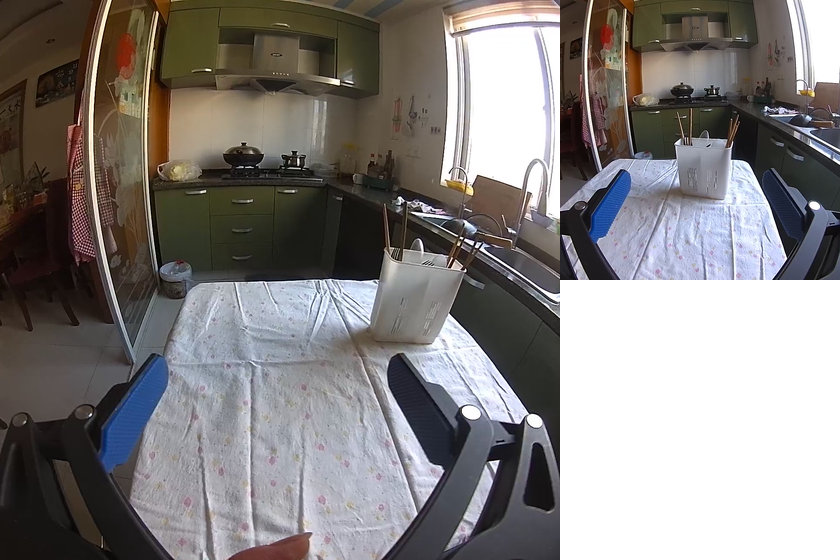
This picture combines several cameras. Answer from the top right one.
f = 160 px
**Question:** Find the true width of the white slotted utensil holder at x=703, y=167. In mm, please. A rough figure will do. Don't use digits.
**Answer:** One hundred thirty-nine millimetres

**Question:** Which one is deeper in the image, the white spoon at x=704, y=135 or the flowered cloth at x=686, y=237?
**Answer:** The white spoon

**Question:** How far would I have to move to get from the white slotted utensil holder at x=703, y=167 to the flowered cloth at x=686, y=237 in a straight line? In mm, please. A rough figure will do. Don't use digits.
**Answer:** One hundred eighty-one millimetres

